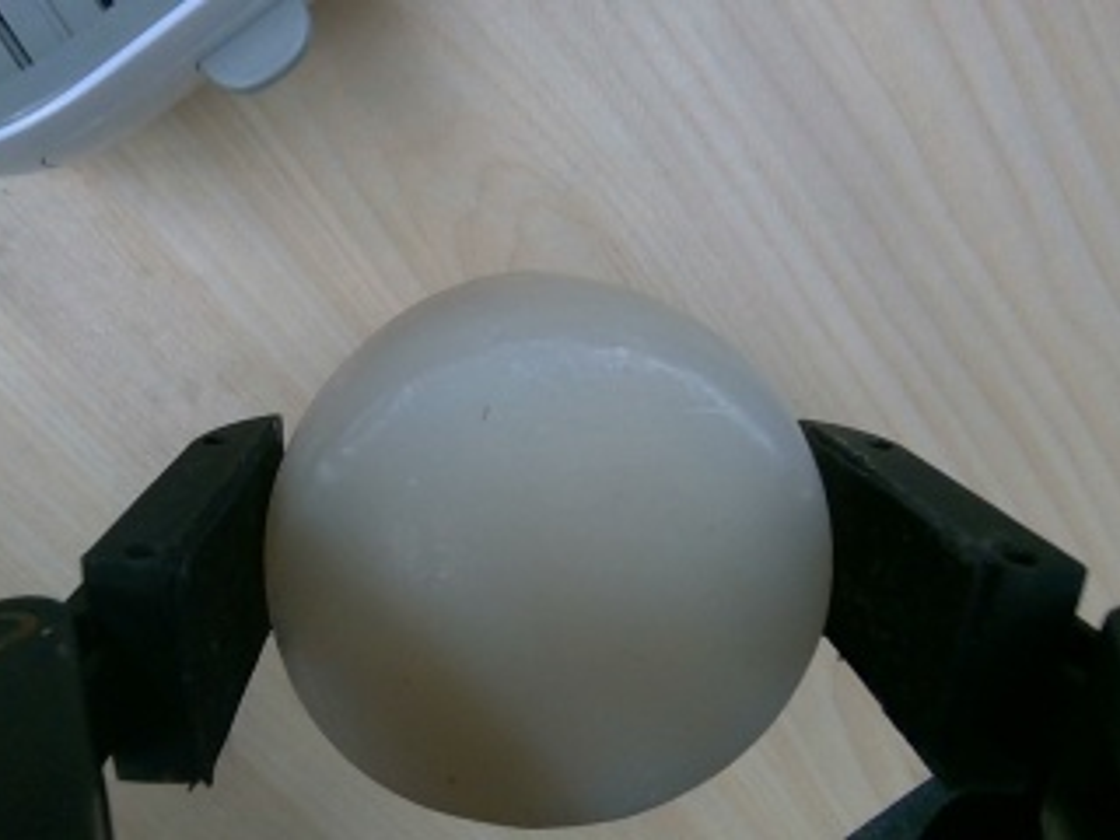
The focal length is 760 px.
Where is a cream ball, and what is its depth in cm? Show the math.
Location: (547, 516)
Opposite edges: (267, 551), (827, 551)
Span in pixels = 827 - 267 = 560 px
Physical span ~ 6.1 cm
Distance from the camera = focal length * physical span / span in pixels = 760 * 6.1 / 560 = 8.3 cm
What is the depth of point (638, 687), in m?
0.08
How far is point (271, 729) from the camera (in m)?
0.21
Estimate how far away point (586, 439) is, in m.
0.07
